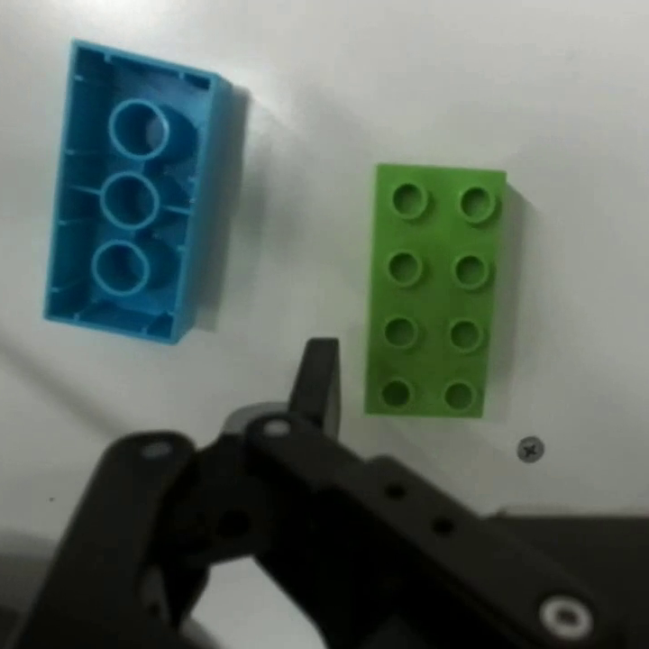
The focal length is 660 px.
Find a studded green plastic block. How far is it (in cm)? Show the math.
Location: (437, 303)
Edge pixels: (432, 416), (444, 167)
Size in pixels = √((444 - 432)² + (416 - 167)²) = 249 px
Actual size ≈ 6.5 cm
Distance = focal length × actual size / size in pixels = 660 × 6.5 / 249 = 17.2 cm
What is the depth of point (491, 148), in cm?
17.7
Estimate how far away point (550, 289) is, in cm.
18.7
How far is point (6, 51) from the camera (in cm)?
16.5
